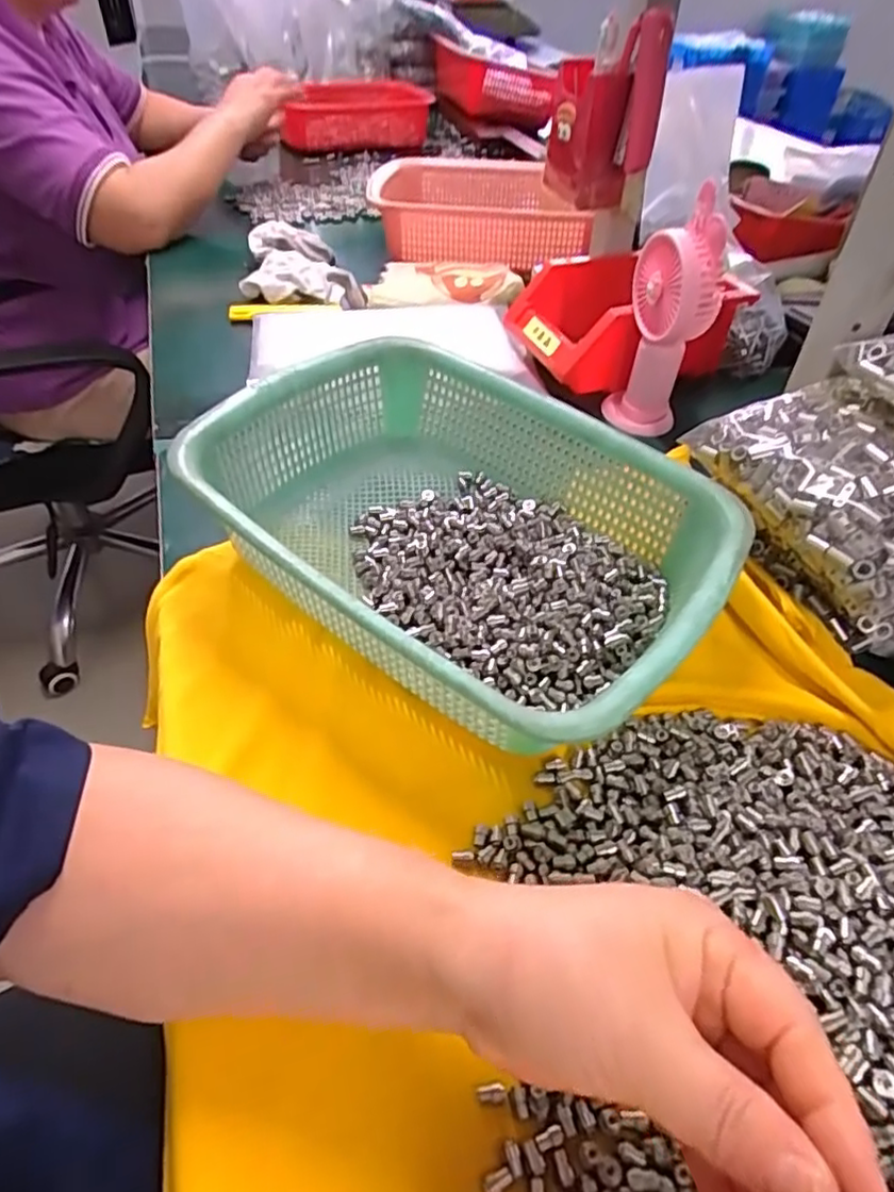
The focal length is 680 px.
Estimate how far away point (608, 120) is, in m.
0.535
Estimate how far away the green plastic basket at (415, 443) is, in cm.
39.8
